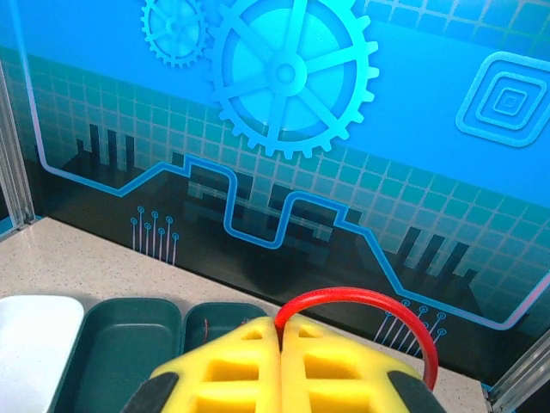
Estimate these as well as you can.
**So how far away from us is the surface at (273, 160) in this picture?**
about 62.1 cm

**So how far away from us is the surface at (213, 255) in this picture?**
about 77.0 cm

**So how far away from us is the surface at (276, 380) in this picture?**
about 6.1 cm

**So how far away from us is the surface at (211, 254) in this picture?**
about 77.0 cm

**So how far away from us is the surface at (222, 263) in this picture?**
about 77.4 cm

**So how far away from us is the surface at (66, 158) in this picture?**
about 76.0 cm

